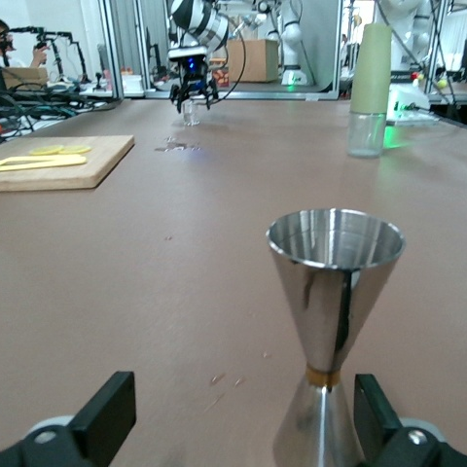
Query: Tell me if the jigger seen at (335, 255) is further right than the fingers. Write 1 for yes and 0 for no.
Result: 1
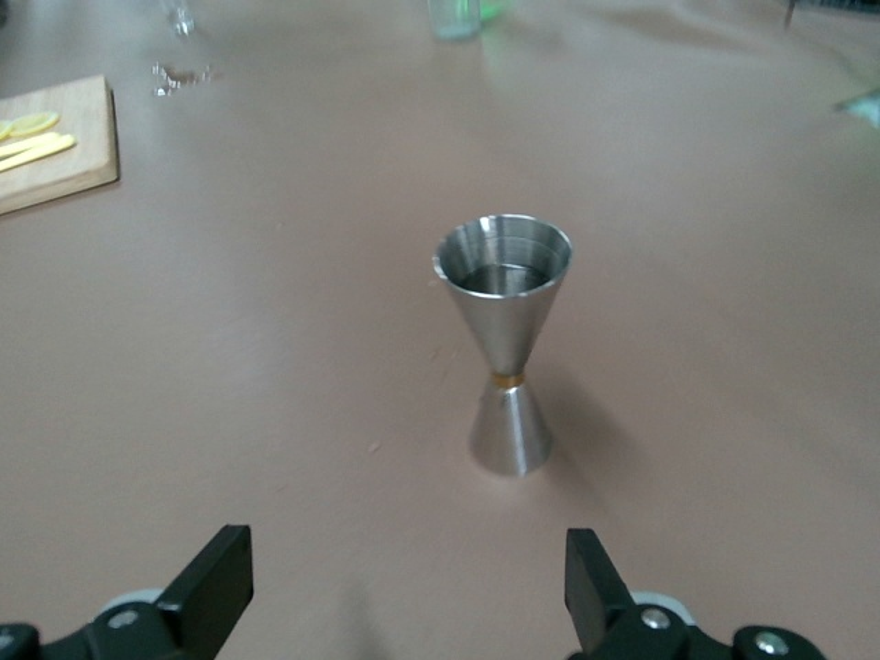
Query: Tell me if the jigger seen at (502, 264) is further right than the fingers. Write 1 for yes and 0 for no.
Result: 1
